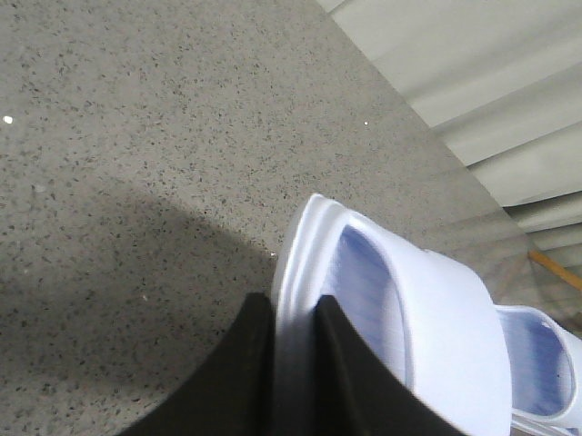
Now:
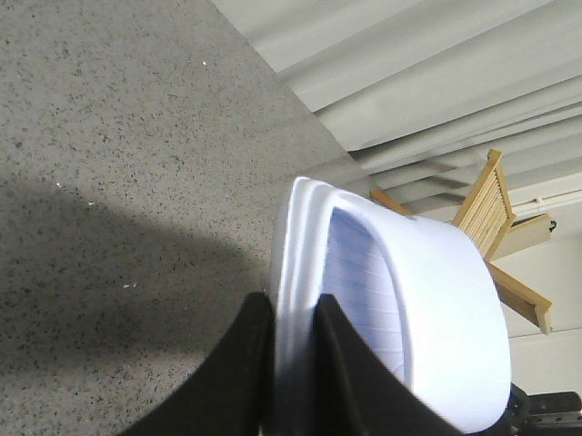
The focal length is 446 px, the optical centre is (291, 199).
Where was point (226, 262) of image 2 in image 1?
hidden
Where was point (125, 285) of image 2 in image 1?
hidden
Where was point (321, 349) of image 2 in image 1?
on the gripper
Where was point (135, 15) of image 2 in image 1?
[312, 84]
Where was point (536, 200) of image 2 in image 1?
out of view
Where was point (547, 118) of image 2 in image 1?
out of view
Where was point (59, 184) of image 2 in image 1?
[251, 234]
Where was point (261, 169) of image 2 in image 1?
[415, 224]
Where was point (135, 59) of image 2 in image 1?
[311, 122]
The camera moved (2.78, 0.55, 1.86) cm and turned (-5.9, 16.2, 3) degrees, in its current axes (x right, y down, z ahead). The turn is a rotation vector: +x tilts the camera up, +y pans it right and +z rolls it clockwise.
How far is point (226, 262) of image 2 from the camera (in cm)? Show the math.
Same point in image 1: hidden, so can't triangulate
Estimated depth: about 41.3 cm
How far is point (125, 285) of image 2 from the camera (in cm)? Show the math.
Same point in image 1: hidden, so can't triangulate
Estimated depth: about 30.2 cm
